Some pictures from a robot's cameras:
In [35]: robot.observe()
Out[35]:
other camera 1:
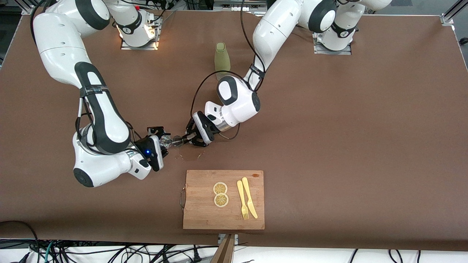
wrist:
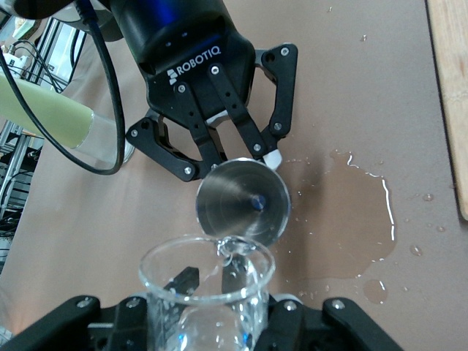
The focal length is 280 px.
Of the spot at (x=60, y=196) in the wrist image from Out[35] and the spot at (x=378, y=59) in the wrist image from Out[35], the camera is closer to the spot at (x=378, y=59) in the wrist image from Out[35].
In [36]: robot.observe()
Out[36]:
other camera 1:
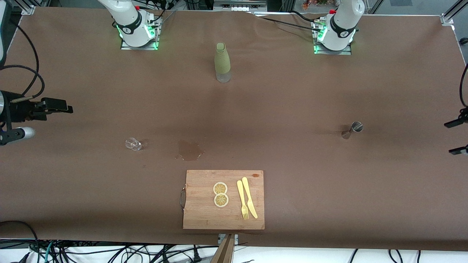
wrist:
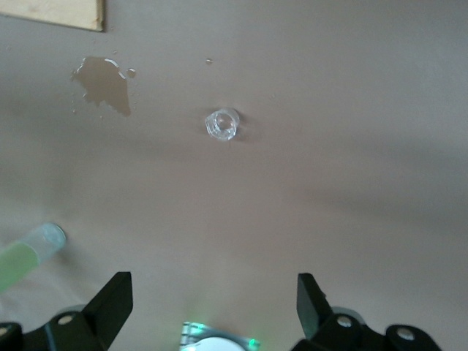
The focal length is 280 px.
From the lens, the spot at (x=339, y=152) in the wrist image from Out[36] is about 489 mm away.
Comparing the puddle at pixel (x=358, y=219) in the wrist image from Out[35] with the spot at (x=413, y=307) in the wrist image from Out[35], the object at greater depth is the puddle at pixel (x=358, y=219) in the wrist image from Out[35].
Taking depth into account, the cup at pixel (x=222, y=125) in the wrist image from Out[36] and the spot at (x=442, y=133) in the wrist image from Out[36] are 360 mm apart.
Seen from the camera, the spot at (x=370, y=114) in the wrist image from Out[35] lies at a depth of 264 mm.
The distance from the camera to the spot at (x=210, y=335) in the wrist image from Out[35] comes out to 104 mm.
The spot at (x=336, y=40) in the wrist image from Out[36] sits 428 mm from the camera.
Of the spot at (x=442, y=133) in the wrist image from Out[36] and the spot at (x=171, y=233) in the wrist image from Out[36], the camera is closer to the spot at (x=442, y=133) in the wrist image from Out[36].
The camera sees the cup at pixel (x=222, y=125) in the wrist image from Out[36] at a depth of 511 mm.
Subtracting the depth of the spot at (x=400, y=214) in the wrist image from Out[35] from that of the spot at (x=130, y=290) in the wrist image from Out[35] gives 163 mm.
